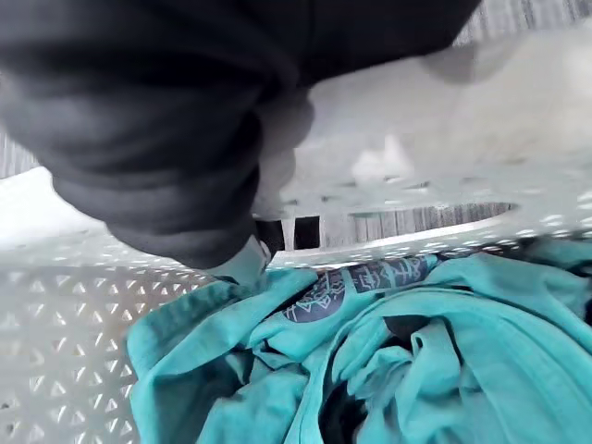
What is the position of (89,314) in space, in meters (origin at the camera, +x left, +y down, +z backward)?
(0.121, 0.049, -0.168)

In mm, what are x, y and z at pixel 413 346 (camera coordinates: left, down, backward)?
(-64, 58, -145)

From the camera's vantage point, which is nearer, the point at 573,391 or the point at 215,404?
the point at 573,391

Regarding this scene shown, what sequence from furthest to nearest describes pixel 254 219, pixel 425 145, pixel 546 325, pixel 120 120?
pixel 546 325 → pixel 254 219 → pixel 425 145 → pixel 120 120

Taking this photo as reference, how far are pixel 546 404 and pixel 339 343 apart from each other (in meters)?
0.092

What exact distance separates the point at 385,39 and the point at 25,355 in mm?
206

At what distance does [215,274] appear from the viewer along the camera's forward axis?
0.317 feet

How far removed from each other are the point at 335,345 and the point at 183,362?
0.086m

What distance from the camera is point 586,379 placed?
0.360 feet

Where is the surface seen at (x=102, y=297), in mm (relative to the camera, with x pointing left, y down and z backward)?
(117, 39, -174)

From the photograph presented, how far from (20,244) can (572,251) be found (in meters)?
0.265

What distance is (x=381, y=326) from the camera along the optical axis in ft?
0.517

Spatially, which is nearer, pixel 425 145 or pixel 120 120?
pixel 120 120

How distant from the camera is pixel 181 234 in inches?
2.56

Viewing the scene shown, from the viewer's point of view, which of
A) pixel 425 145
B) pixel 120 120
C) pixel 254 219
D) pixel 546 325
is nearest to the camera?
pixel 120 120

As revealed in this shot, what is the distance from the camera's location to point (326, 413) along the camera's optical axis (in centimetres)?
14.9

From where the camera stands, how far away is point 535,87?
0.050 meters

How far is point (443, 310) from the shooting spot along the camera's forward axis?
146mm

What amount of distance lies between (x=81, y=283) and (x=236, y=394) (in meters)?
0.113

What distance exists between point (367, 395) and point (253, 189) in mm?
137

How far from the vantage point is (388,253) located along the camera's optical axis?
0.170m

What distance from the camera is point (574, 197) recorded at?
87 mm

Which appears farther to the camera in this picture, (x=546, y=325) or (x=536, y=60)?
(x=546, y=325)
